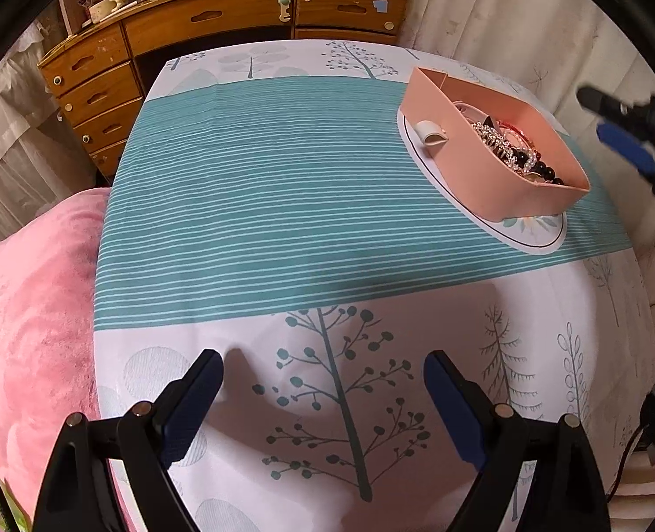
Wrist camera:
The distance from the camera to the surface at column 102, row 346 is 4.4 inches.
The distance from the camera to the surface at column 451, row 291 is 5.8 inches.
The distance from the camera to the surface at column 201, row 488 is 3.6 inches.
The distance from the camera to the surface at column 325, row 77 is 9.0 inches.
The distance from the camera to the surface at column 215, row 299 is 5.2 inches.
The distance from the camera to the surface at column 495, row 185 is 5.8 inches.
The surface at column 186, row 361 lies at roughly 4.6 inches from the camera.
